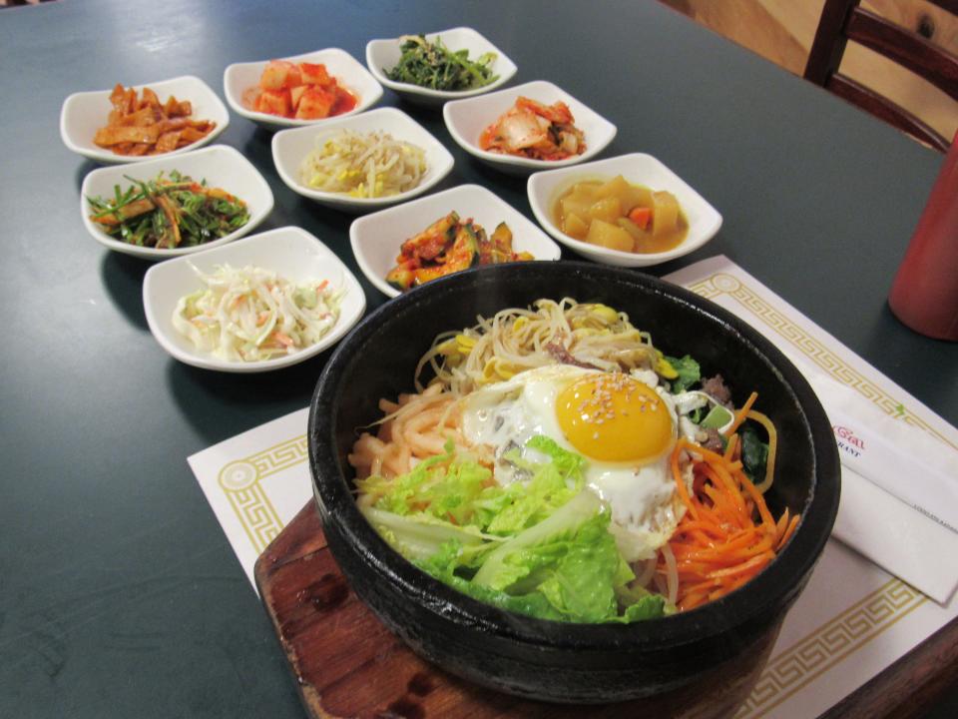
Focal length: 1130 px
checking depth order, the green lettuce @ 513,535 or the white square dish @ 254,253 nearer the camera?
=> green lettuce
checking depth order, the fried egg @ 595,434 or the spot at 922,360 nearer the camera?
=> fried egg @ 595,434
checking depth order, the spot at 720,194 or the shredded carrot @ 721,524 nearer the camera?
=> shredded carrot @ 721,524
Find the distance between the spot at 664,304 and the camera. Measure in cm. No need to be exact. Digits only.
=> 46
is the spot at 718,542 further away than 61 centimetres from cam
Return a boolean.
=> False
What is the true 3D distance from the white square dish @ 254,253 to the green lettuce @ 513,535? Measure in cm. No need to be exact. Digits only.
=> 28
